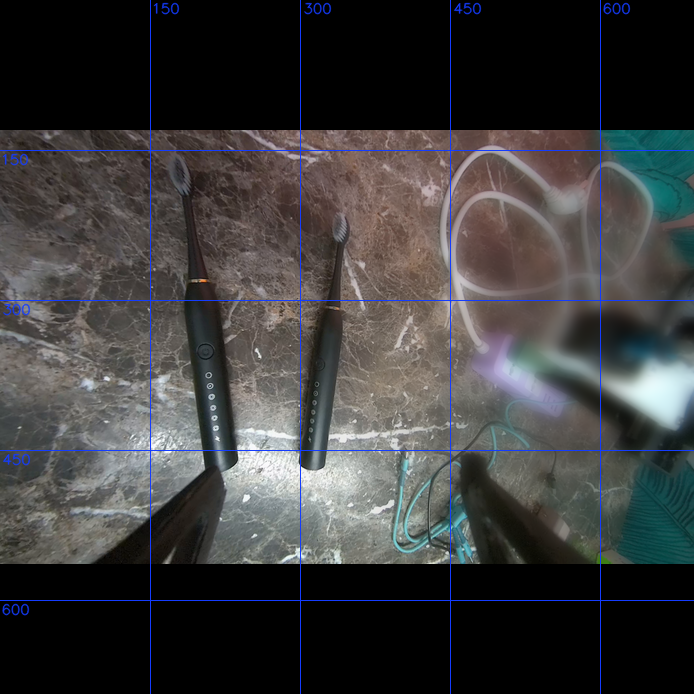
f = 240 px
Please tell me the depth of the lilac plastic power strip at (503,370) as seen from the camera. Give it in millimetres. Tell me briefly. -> About 287 millimetres from the camera.
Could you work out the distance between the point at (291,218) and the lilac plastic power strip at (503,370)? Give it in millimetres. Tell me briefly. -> roughly 280 millimetres
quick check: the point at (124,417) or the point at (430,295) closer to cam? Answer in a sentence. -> The nearer one is the point at (124,417).
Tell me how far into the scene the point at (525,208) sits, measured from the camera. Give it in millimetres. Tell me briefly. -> Around 304 millimetres.
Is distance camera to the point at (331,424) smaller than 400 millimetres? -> Yep
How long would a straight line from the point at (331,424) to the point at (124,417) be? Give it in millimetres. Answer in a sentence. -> I get 166 millimetres.
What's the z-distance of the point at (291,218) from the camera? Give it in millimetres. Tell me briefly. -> Depth: 212 millimetres.
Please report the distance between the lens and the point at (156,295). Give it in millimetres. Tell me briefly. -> Approximately 181 millimetres.
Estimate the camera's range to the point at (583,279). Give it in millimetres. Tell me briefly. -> Roughly 385 millimetres from the viewpoint.
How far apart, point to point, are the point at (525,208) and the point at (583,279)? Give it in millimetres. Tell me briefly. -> ~186 millimetres
